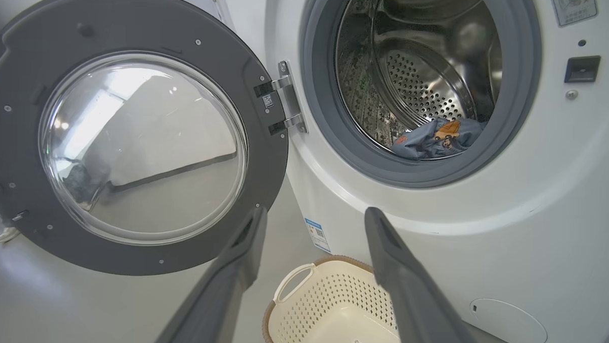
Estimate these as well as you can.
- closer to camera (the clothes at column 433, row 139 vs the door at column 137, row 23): door
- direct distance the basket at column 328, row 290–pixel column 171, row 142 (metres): 0.417
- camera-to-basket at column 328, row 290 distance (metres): 0.518
